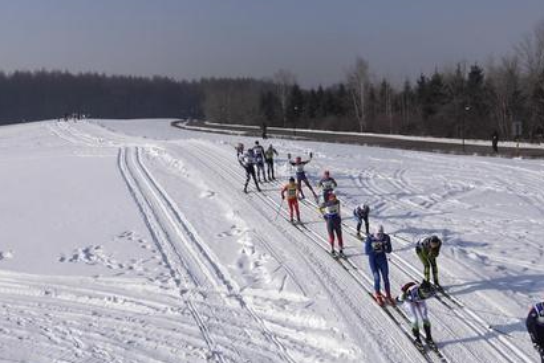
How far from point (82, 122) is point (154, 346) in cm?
7559

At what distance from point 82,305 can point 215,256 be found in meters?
4.05

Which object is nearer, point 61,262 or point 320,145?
point 61,262

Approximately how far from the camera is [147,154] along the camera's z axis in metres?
38.6

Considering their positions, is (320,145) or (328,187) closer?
(328,187)

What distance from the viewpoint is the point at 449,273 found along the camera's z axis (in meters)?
13.2

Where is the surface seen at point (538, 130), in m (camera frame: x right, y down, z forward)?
(27.65, -5.33, 55.82)

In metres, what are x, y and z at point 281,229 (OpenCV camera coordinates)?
(0.33, 1.58, 17.91)

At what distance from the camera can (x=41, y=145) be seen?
53813 mm

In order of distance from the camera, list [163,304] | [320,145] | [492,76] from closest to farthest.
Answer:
[163,304]
[320,145]
[492,76]

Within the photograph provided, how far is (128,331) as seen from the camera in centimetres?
1138

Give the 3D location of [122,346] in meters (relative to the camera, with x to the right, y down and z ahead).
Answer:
(-2.85, 3.17, 10.70)

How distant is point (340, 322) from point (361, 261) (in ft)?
12.2

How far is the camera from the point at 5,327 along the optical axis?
12039 millimetres

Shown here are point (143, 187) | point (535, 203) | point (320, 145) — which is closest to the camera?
point (535, 203)

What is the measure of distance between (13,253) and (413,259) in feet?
39.4

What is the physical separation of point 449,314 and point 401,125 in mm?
63301

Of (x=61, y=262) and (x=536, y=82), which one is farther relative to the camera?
(x=536, y=82)

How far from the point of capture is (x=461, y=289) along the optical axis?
1221 cm

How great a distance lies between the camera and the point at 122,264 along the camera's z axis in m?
15.6

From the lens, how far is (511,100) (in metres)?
61.0

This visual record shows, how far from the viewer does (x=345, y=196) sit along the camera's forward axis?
2251cm

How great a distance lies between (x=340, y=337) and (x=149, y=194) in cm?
1640
